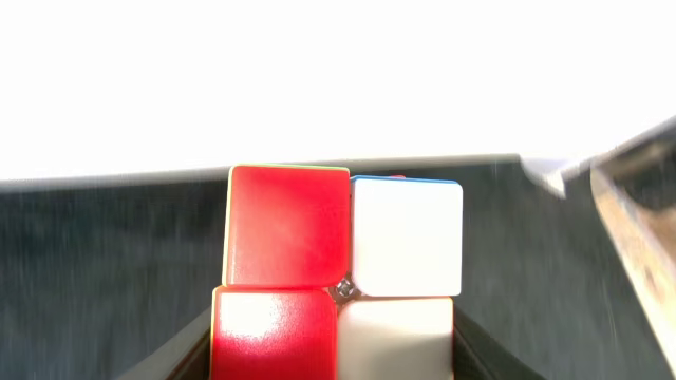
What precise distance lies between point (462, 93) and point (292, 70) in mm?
115

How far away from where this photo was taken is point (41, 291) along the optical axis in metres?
0.223

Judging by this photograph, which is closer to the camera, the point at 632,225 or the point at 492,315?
the point at 492,315

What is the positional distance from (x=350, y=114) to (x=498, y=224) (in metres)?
0.182

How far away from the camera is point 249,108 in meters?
0.201

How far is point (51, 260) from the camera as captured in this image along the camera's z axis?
0.758 ft

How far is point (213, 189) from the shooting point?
27.1 centimetres

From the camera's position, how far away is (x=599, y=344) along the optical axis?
0.907 ft

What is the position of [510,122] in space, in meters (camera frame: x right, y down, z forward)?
(0.120, -0.048, 0.237)

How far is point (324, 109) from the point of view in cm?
21.0

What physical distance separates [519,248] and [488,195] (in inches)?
2.08

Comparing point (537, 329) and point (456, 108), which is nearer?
point (456, 108)

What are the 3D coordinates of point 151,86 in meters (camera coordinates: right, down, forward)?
(-0.103, -0.060, 0.192)

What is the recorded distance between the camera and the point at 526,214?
31.6cm

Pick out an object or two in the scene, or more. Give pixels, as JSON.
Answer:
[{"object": "red-and-white cube", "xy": [343, 253]}]

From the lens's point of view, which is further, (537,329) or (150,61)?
(537,329)

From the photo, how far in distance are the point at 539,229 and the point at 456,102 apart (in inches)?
6.34

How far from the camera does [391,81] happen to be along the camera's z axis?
226 mm
